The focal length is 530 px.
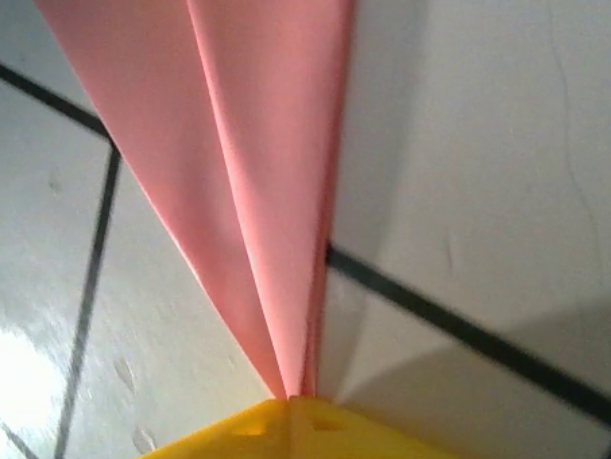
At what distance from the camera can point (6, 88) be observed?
125 mm

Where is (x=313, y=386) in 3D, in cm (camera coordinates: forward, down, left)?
(9.2, 2.7, -0.1)

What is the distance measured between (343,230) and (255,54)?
0.104 feet

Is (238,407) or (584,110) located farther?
(238,407)

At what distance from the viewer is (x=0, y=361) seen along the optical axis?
147mm

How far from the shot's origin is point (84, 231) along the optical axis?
118mm

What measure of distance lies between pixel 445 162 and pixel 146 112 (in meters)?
0.06

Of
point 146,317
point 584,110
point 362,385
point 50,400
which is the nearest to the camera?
point 584,110

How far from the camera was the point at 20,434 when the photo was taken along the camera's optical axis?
0.486 feet

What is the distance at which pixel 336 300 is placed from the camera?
8.7 cm

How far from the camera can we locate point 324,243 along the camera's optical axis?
0.09m

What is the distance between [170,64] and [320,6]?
32 mm

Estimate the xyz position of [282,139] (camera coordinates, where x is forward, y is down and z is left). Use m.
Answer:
(0.086, -0.014, 0.004)

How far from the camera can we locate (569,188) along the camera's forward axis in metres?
0.07

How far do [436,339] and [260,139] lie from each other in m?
0.04

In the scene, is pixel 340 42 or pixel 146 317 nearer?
pixel 340 42

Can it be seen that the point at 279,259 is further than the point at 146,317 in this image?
No

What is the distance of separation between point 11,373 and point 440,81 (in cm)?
13.8

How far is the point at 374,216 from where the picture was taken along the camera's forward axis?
0.08 meters

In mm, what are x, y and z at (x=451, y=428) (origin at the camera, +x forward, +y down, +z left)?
(80, 30, -22)

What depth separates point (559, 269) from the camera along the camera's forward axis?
2.74 inches

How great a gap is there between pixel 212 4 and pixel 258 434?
0.227ft

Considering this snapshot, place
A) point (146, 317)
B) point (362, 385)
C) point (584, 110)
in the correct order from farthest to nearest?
point (146, 317) > point (362, 385) > point (584, 110)
